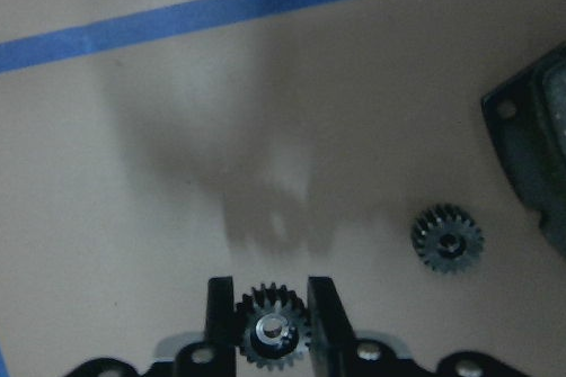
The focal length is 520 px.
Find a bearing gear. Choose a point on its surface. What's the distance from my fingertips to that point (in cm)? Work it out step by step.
Where the fingertips would meet: at (270, 309), depth: about 16.0 cm
Bearing gear: at (273, 320), depth: about 13.8 cm
Forward = object depth - fingertip depth = 13.8 - 16.0 = -2.2 cm
Right of the fingertips: about -0.1 cm
Down from the fingertips: about -0.5 cm
Total distance = sqrt(forward^2 + right^2 + down^2) = sqrt((-2.2)^2 + (-0.1)^2 + (-0.5)^2) = 2.3 cm
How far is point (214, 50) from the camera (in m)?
0.17
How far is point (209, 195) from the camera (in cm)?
18.5
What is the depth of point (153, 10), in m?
0.17
